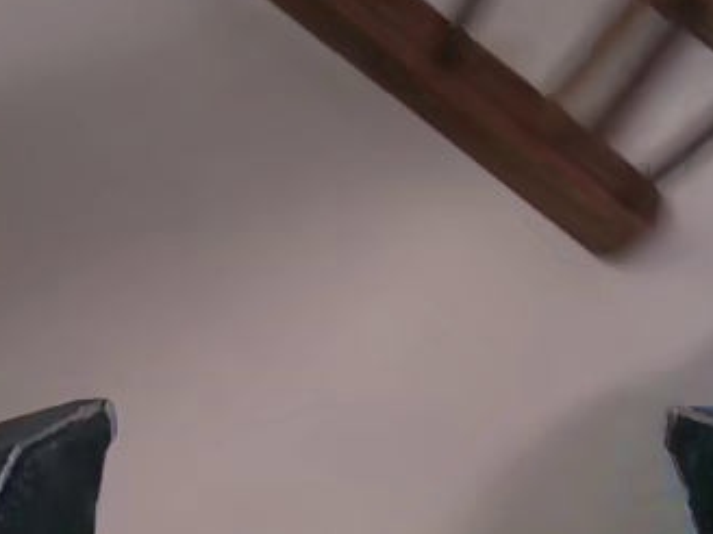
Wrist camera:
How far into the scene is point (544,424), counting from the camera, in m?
0.265
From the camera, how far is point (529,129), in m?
0.279
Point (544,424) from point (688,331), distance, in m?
0.064
